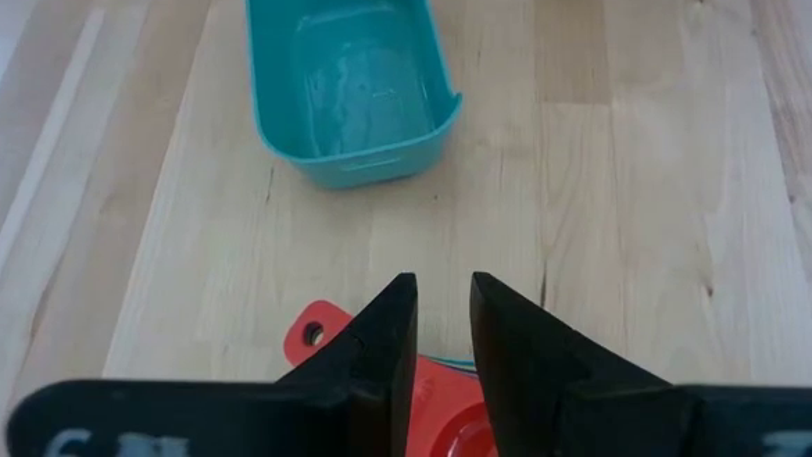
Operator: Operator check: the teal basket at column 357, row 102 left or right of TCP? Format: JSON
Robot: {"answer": "left"}
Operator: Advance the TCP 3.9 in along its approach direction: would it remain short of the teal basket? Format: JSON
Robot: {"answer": true}
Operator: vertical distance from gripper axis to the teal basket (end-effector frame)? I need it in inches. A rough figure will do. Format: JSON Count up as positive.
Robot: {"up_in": 1}
